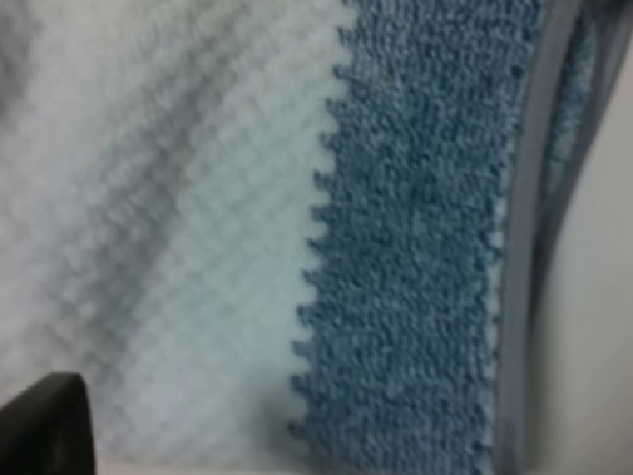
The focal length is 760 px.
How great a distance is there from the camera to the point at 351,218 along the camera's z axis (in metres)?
0.181

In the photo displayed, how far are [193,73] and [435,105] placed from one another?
55mm

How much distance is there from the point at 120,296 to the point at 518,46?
107 millimetres

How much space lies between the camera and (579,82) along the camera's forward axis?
0.183 metres

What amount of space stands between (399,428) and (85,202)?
87mm

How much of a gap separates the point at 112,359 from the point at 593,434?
0.134 meters

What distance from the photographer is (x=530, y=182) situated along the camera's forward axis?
0.585ft

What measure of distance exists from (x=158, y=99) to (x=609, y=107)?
0.382 feet

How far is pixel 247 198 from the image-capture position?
182 mm

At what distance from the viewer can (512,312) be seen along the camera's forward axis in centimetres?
18.0

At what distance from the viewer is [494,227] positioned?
180 mm

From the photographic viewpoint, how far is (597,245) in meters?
0.207

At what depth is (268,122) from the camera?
0.176 meters

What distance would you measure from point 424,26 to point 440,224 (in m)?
0.046

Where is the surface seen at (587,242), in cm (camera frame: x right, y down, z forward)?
(7.4, 0.1, 20.6)

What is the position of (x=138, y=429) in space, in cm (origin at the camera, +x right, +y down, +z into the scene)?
(-4.4, 4.7, 19.1)

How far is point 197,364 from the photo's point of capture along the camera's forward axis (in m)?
0.187

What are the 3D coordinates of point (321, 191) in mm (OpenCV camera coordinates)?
(1, -11, 180)
